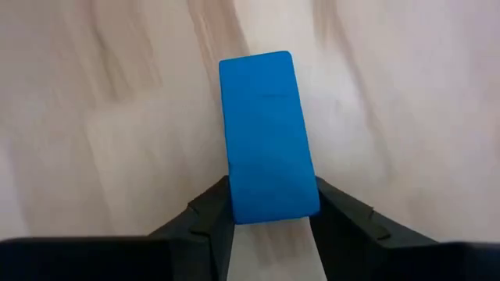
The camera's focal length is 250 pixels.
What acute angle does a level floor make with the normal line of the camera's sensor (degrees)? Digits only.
84
